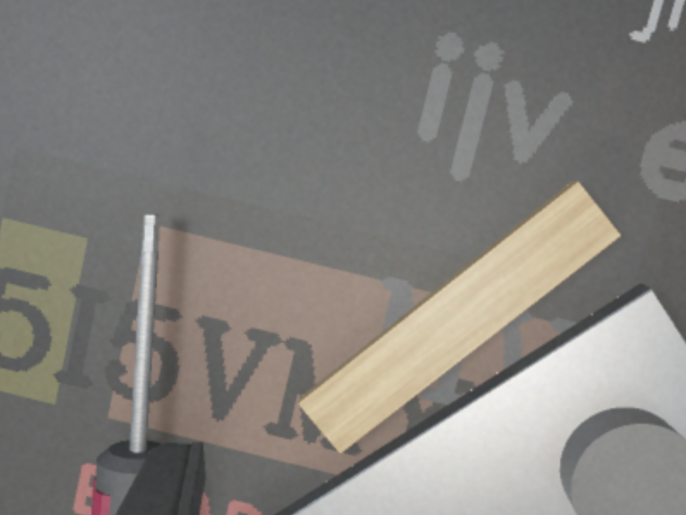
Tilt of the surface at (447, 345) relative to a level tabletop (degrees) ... 0
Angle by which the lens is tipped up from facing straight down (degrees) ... 7
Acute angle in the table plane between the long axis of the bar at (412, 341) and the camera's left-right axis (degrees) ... 39
